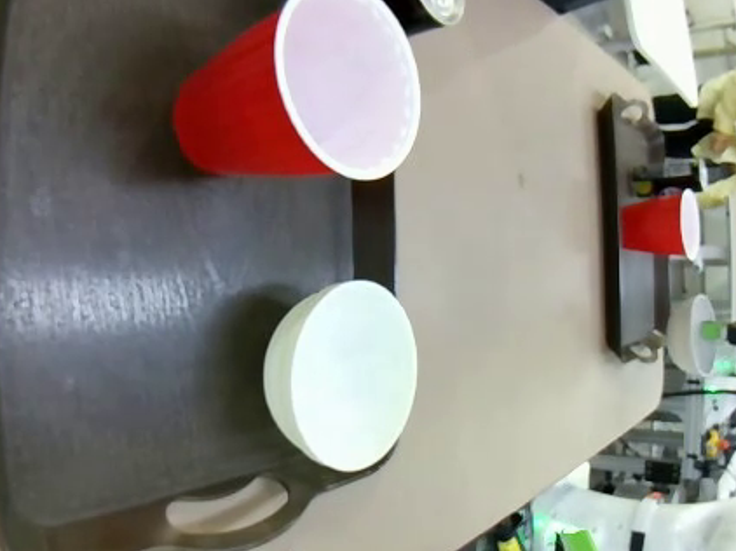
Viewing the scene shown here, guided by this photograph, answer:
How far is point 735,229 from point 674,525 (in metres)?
1.513

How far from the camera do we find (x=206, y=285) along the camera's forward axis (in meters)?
0.377

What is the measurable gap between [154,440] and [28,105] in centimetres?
19.7

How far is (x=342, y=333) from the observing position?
37.4 cm

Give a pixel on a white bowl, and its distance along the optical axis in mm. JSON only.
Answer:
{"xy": [342, 375], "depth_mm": 378}

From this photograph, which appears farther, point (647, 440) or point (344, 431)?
point (647, 440)

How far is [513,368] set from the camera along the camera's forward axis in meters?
0.657

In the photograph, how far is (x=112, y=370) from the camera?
32.3cm

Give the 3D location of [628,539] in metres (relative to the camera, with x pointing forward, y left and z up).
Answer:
(0.936, -0.440, -0.438)

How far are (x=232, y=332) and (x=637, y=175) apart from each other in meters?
0.732

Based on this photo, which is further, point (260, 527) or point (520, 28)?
point (520, 28)

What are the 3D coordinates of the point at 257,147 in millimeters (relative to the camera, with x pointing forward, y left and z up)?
(297, 53, 62)

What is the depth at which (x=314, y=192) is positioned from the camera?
1.485ft

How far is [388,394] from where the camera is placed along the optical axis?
404mm

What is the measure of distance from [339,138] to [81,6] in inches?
6.42

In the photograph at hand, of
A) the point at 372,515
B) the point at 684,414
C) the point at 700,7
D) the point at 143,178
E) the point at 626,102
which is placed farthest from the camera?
the point at 700,7

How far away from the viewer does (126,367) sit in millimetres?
330

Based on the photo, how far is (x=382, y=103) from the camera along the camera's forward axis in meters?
0.327
